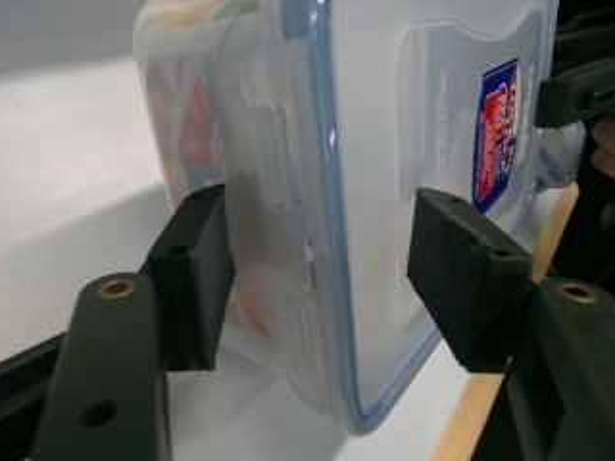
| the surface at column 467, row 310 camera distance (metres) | 0.08 |
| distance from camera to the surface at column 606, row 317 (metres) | 0.07 |
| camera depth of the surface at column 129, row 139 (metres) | 0.17 |
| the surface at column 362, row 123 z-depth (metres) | 0.10 |
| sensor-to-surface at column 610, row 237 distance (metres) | 0.39 |
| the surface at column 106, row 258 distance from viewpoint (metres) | 0.14 |
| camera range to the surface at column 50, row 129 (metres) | 0.15 |
